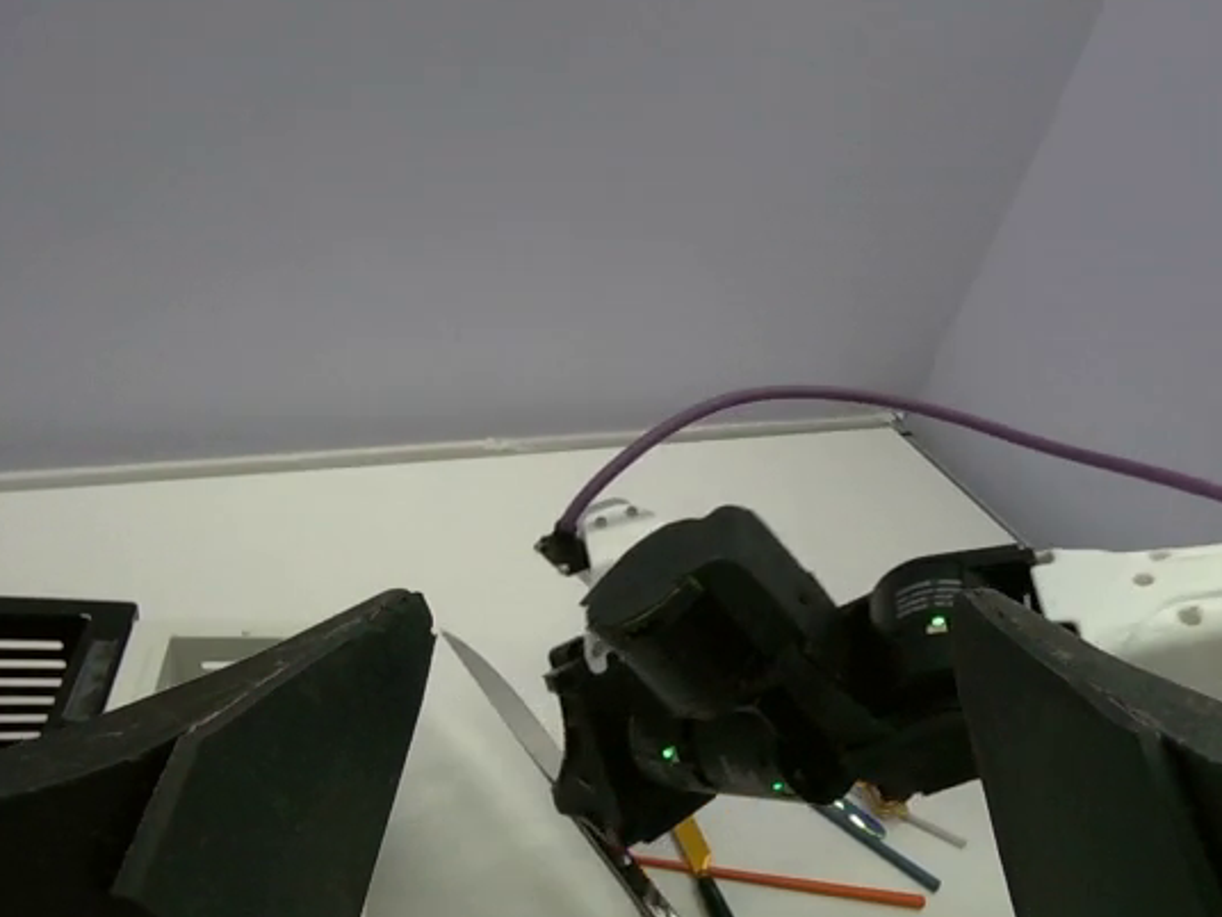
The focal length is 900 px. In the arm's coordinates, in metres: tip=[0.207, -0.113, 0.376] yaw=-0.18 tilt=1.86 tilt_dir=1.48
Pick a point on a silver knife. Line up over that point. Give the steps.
Silver knife: pixel (653, 895)
Spot straight below the gripper: below the picture
Offset right in the picture ≈ 0.067 m
Offset up in the picture ≈ 0.180 m
Picture right, in the arm's axes = (cos(yaw), sin(yaw)) = (cos(-0.18), sin(-0.18)) = (0.984, -0.179)
Picture up, in the arm's axes = (-sin(yaw), cos(yaw)) = (0.179, 0.984)
Move = offset right · picture right + offset up · picture up = 0.067 · (0.984, -0.179) + 0.180 · (0.179, 0.984) = (0.098, 0.165) m
New position = tip + move = (0.207, -0.113) + (0.098, 0.165) = (0.305, 0.052) m
Length of the move = √(0.098² + 0.165²) = 0.192 m
Lined up before moving (within 0.02 m)? 0.192 ≥ 0.02, so no
